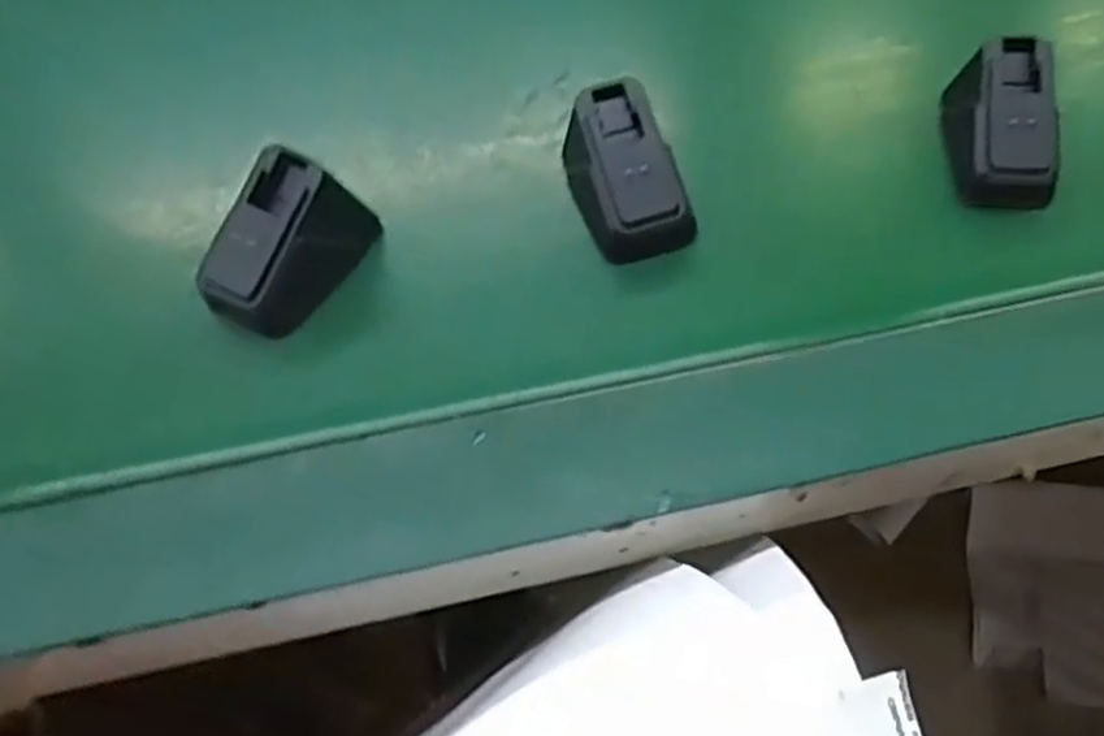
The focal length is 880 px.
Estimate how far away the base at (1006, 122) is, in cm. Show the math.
Endpoints: (999, 37), (999, 208)
Real size ≈ 7.3 cm
Size in pixels = 208 - 37 = 171 px
Distance from the camera = focal length · real size / size in pixels = 880 · 7.3 / 171 = 37.6 cm
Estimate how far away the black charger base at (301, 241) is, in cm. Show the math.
Endpoints: (329, 172), (245, 328)
Real size ≈ 6.9 cm
Size in pixels = √((329 - 245)² + (328 - 172)²) = 177 px
Distance from the camera = focal length · real size / size in pixels = 880 · 6.9 / 177 = 34.3 cm
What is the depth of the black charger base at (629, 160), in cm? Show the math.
Endpoints: (591, 86), (653, 257)
Real size ≈ 7.5 cm
Size in pixels = √((653 - 591)² + (257 - 86)²) = 182 px
Distance from the camera = focal length · real size / size in pixels = 880 · 7.5 / 182 = 36.3 cm
